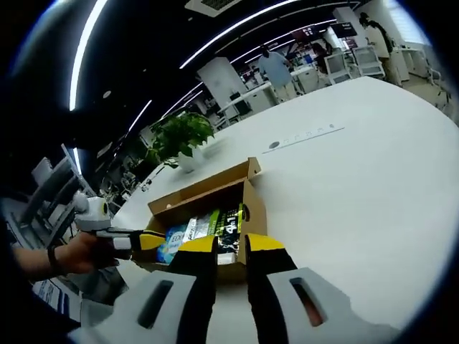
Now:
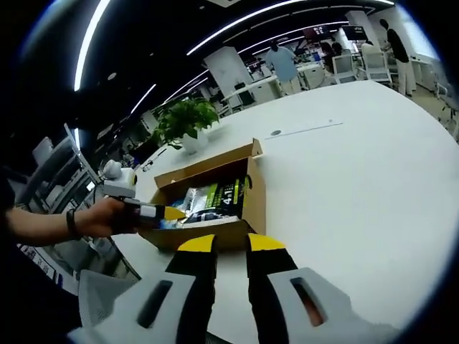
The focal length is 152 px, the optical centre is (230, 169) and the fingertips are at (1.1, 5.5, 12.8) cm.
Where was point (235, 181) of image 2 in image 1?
[238, 206]
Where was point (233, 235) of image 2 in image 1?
[232, 272]
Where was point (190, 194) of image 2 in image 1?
[192, 223]
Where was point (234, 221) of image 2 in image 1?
[228, 262]
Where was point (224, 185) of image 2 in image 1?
[226, 210]
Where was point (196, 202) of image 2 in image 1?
[198, 231]
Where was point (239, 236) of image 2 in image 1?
[238, 274]
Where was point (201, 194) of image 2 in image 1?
[202, 222]
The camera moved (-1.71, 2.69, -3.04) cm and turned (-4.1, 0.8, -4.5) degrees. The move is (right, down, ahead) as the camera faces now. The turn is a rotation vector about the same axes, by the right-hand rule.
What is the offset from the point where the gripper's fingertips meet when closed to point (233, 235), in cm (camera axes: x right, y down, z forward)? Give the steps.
Same point in image 1: (232, 272)
Lens distortion: too large to triangulate
Estimated depth ≈ 21.2 cm
Right of the camera ≈ 0.5 cm
Down from the camera ≈ 9.9 cm
From the fingertips = (right, down, depth) − fingertips = (0.5, 9.9, 21.2) − (1.1, 5.5, 12.8) = (-0.6, 4.4, 8.4) cm
Between the fingers? no
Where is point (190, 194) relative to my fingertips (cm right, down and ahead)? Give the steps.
Same point in image 1: (192, 223)
Lens distortion: too large to triangulate
Estimated depth ≈ 35.7 cm
Right of the camera ≈ -9.7 cm
Down from the camera ≈ 6.2 cm
From the fingertips = (right, down, depth) − fingertips = (-9.7, 6.2, 35.7) − (1.1, 5.5, 12.8) = (-10.8, 0.7, 22.9) cm
Between the fingers? no
